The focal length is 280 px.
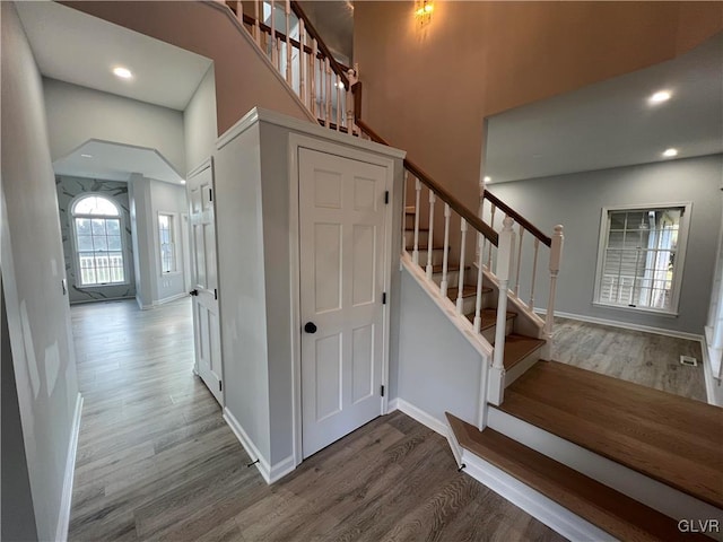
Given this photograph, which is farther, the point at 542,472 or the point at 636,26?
the point at 636,26

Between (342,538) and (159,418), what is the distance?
186 cm

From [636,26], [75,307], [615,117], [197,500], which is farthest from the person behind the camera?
[75,307]

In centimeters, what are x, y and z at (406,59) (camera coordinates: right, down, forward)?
(54, -255, 336)

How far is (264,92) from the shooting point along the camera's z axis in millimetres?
2414

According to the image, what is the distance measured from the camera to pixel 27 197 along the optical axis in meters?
1.54

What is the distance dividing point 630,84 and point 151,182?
783 cm

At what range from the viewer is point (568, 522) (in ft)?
4.83

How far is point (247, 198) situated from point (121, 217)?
7487mm

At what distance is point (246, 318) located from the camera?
1873 millimetres

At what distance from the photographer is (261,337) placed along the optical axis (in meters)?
1.71

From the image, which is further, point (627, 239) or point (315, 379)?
point (627, 239)

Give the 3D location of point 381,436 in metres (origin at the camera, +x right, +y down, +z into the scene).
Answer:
(0.15, 1.29, 2.17)

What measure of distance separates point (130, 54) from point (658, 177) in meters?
6.72

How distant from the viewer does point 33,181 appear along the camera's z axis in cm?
168

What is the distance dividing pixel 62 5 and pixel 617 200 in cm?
680

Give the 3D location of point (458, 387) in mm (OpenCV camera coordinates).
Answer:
(720, 872, 2074)

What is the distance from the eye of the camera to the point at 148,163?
16.5 feet

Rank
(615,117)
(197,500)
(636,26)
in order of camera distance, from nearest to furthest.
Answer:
1. (197,500)
2. (636,26)
3. (615,117)

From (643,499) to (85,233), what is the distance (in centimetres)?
972

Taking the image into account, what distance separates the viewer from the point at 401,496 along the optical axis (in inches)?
66.2

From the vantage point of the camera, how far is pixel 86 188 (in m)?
6.44

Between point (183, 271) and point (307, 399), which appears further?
point (183, 271)
